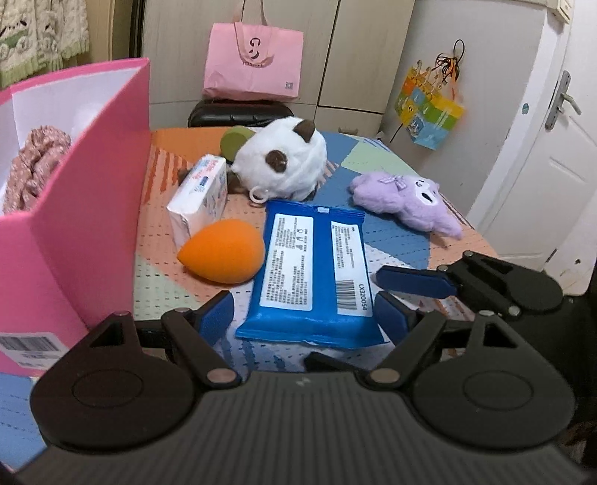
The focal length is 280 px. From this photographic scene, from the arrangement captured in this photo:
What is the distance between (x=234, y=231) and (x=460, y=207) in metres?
0.870

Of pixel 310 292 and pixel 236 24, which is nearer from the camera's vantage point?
pixel 310 292

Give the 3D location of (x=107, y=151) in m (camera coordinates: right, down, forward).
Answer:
(-0.099, -0.040, 0.112)

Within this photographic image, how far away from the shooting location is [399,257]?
0.226 meters

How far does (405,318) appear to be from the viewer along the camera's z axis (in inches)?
4.07

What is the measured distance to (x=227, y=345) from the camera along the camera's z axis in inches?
5.62

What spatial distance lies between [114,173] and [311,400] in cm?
15.0

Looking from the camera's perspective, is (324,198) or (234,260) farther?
(324,198)

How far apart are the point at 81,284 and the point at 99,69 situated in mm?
281

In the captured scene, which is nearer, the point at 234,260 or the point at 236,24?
the point at 234,260

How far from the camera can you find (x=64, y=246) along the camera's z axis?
0.063 m

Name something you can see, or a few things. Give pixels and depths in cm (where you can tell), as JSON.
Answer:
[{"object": "patchwork table", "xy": [377, 161], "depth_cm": 37.1}, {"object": "white door", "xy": [551, 179]}, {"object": "black suitcase", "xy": [239, 111], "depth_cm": 81.2}, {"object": "pink box", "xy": [93, 209], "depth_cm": 9.3}, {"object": "white tissue pack", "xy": [202, 198], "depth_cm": 17.2}, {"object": "white panda plush", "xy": [284, 161], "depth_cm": 21.2}]

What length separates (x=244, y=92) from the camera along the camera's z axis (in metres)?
0.808

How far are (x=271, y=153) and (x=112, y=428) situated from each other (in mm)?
204

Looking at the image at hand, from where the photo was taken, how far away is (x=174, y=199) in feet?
0.542

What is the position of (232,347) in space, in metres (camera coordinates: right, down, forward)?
(-0.039, 0.066, 0.142)

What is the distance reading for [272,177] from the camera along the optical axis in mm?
221

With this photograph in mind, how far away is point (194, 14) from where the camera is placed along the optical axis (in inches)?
26.71
